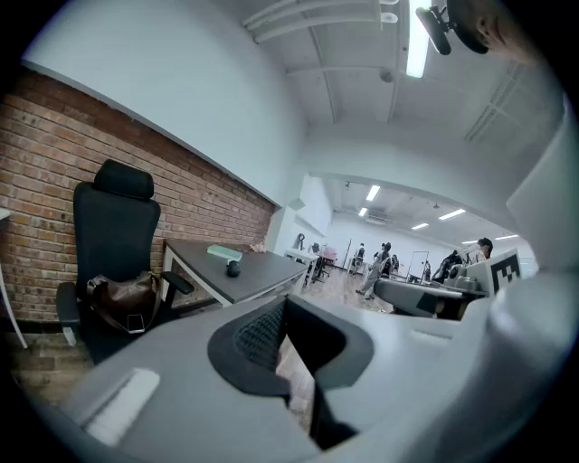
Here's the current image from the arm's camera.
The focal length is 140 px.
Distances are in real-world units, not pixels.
- How far is point (379, 144) to point (346, 248)? Tell me briefly.
- Roughly 4.44 m in a straight line.
- What's the distance from my viewpoint to point (350, 190)? Answer in a sentence.
- Its depth is about 4.35 m.
- the depth at point (340, 290)? Tell me briefly.
- Around 3.24 m.
- Guess how far point (346, 248) is from the lens. Tell me briefly.
- Depth: 5.44 m.
- Give me the direct distance from point (340, 290) to point (206, 262). Tell me briefly.
- Looks like 3.45 m.
